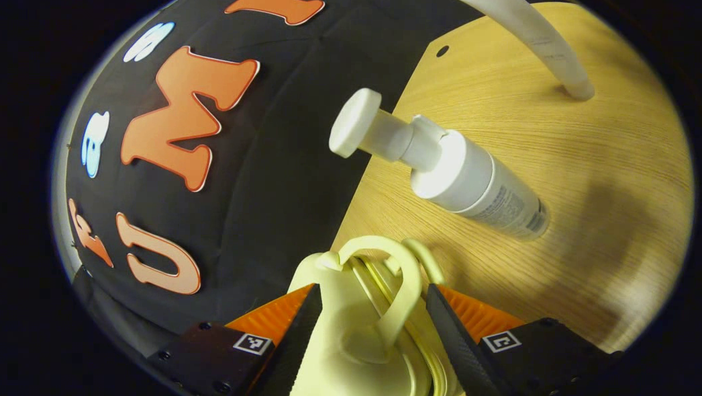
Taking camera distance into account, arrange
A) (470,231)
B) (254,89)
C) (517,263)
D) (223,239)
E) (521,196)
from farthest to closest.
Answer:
1. (223,239)
2. (254,89)
3. (470,231)
4. (517,263)
5. (521,196)

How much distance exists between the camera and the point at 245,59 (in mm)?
397

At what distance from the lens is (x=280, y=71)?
0.445m

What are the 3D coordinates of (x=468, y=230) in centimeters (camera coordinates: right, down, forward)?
(14.3, 4.6, 23.0)

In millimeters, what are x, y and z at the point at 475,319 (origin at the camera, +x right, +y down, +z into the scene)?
(62, 71, 80)

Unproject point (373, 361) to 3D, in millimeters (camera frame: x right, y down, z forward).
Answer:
(12, 132, 110)

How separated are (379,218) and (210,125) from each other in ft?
1.623

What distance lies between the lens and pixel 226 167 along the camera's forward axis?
1.584 feet

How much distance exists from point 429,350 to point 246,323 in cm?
13.3

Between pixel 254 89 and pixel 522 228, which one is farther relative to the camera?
pixel 254 89

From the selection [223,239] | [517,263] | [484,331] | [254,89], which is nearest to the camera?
[484,331]

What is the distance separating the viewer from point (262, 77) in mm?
435

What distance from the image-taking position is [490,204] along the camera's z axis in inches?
4.23

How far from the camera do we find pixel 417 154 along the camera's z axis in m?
0.103

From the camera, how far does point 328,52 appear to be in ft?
1.524

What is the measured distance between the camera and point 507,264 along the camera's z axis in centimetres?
16.3

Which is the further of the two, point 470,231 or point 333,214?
point 333,214

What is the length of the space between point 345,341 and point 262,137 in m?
0.514

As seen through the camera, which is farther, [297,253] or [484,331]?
[297,253]

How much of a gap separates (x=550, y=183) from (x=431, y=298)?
16.7cm

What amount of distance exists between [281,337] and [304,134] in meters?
0.522

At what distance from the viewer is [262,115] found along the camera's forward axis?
0.468 m

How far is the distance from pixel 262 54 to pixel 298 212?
0.513 meters
